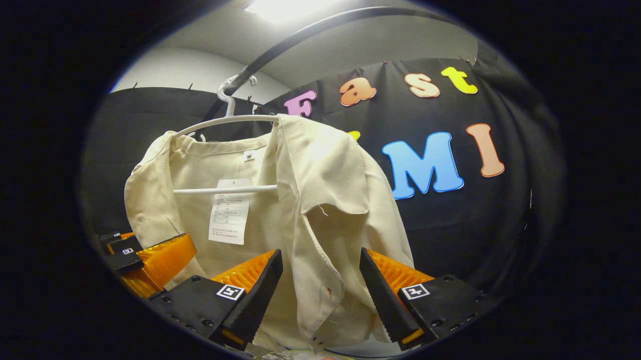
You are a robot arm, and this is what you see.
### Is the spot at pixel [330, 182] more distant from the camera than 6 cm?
yes

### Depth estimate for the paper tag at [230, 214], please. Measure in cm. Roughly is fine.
It's 17 cm away.

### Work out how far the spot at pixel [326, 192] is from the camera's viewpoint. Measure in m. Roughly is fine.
I'd say 0.13 m.

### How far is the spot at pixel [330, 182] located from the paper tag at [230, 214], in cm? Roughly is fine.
Somewhere around 13 cm.

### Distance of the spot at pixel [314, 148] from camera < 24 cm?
yes

